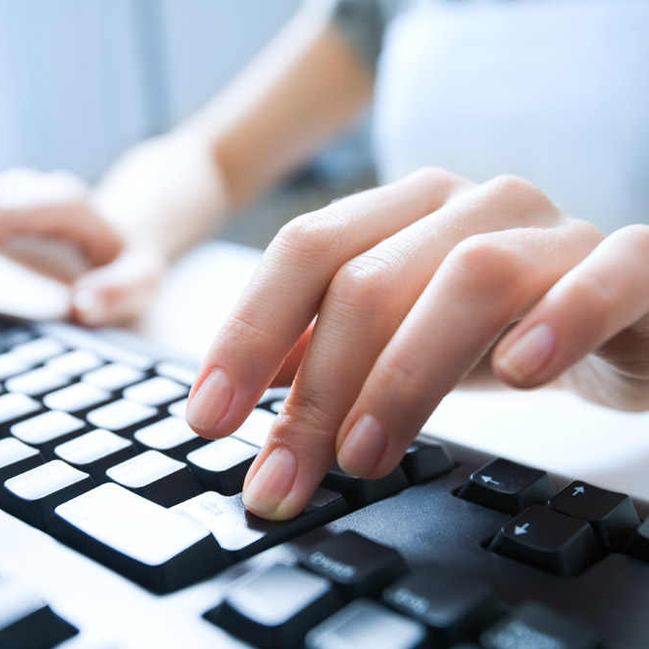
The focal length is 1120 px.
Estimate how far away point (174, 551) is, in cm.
18.1
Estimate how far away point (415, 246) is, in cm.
22.2
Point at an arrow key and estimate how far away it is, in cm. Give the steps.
Position in the image: (548, 541)
Opposite edges: (497, 532), (600, 551)
Apparent size = √((600 − 497)² + (551 − 532)²) = 105 px
True size ≈ 1.7 cm
Depth = focal length × true size ÷ apparent size = 1120 × 1.7 ÷ 105 = 18.1 cm
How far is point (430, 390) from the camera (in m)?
0.20
